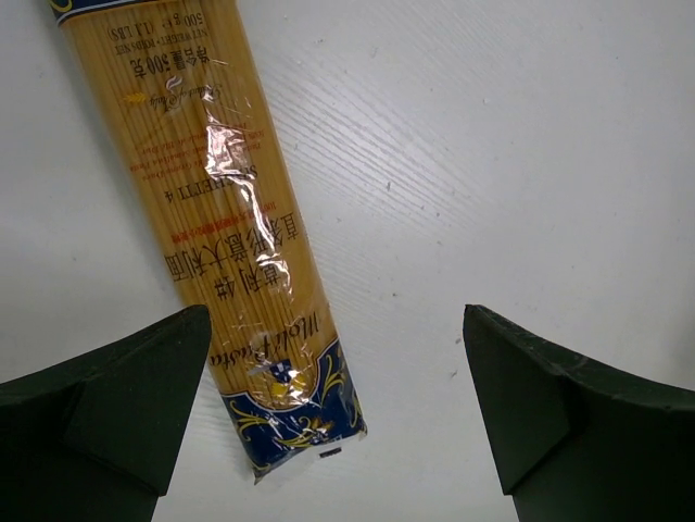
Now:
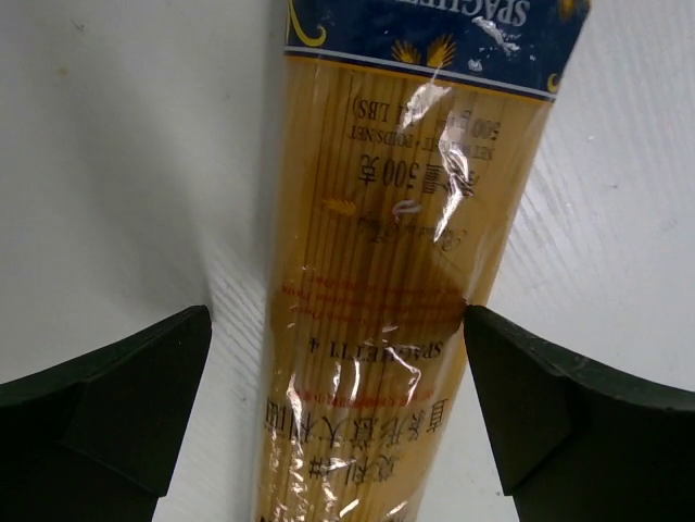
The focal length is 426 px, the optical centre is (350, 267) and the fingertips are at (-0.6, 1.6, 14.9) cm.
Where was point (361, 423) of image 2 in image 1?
[230, 240]
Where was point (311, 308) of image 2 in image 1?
[154, 172]
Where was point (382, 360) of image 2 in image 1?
[217, 187]
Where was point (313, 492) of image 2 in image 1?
[230, 311]
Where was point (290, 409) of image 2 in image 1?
[180, 252]
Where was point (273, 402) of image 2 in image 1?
[168, 257]
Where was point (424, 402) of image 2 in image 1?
[269, 213]
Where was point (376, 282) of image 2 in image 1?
[183, 135]
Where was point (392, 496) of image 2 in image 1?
[291, 294]
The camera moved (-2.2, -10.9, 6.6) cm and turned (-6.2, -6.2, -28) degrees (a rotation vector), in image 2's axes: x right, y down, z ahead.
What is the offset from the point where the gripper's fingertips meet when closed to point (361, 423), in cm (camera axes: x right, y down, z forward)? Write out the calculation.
Same point in image 1: (230, 240)
Lens distortion: small
Without the rotation = (230, 240) rotated by (6.2, 6.2, 28) degrees = (312, 154)
Shift in y = 154 - 423 = -269 px
Pixels from centre = 154 - 267 = -113 px
Depth = (focal length * move down - pixels from centre * move ahead) / shift = (426 * (-10.9) - (-113) * 6.6) / (-269) = (-4643.4 - (-745.8)) / (-269) = -3897.6 / (-269) = 14.5 cm
Right of the camera = (x - centre x) * depth / focal length = (361 - 350) * 14.5 / 426 = 0.4 cm
Down from the camera = (y - centre y) * depth / focal length = (423 - 267) * 14.5 / 426 = 5.3 cm
Offset = (right, down, depth) - fingertips = (0.4, 5.3, 14.5) - (-0.6, 1.6, 14.9) = (1.0, 3.7, -0.4) cm
Would closing now pinch that exact spot? no
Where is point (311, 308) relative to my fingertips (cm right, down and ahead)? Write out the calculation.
Same point in image 1: (154, 172)
Lens distortion: small
Without the rotation = (154, 172) rotated by (6.2, 6.2, 28) degrees = (277, 57)
Shift in y = 57 - 308 = -251 px
Pixels from centre = 57 - 267 = -210 px
Depth = (focal length * move down - pixels from centre * move ahead) / shift = (426 * (-10.9) - (-210) * 6.6) / (-251) = (-4643.4 - (-1386)) / (-251) = -3257.4 / (-251) = 13.0 cm
Right of the camera = (x - centre x) * depth / focal length = (311 - 350) * 13.0 / 426 = -1.2 cm
Down from the camera = (y - centre y) * depth / focal length = (308 - 267) * 13.0 / 426 = 1.3 cm
Offset = (right, down, depth) - fingertips = (-1.2, 1.3, 13.0) - (-0.6, 1.6, 14.9) = (-0.6, -0.3, -1.9) cm
Would closing now pinch that exact spot? no
